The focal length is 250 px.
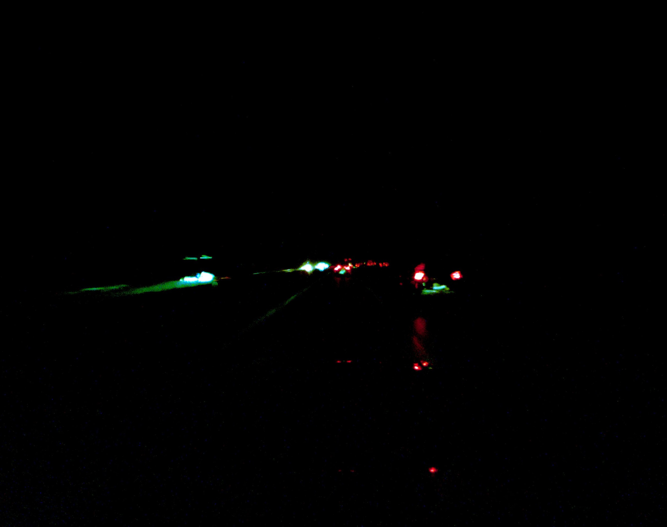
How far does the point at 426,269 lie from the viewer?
8.44 meters

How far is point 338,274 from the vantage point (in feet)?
94.9

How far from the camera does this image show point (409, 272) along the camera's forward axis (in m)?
10.7

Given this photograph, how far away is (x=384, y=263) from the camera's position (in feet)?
237

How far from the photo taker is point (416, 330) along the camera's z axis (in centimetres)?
584

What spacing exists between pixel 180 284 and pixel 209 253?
25.9m

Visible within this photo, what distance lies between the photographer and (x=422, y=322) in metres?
6.46

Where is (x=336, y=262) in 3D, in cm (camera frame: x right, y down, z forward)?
(-21, 2, 2883)

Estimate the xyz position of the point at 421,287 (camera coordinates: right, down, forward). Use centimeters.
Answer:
(281, 85, 845)

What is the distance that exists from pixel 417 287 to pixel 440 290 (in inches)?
29.3

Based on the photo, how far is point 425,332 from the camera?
5724 mm

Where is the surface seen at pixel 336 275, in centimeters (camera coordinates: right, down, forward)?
(-21, 150, 2890)

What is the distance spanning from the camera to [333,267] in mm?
28904

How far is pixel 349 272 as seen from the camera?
28.9 metres
